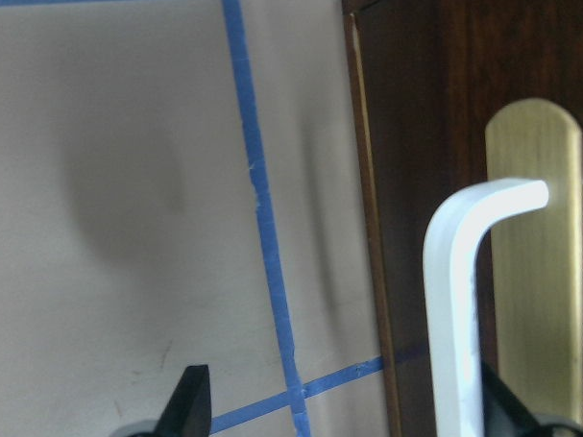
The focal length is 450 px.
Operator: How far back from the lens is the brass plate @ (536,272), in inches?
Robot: It's roughly 5.6 in from the lens.
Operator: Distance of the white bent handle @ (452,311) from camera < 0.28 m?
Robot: yep
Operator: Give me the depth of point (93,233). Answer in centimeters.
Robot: Estimated at 22.8 cm.
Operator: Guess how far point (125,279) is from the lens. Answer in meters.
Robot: The depth is 0.237 m.
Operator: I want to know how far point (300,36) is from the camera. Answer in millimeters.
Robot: Roughly 249 mm.
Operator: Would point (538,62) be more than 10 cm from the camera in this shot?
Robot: yep
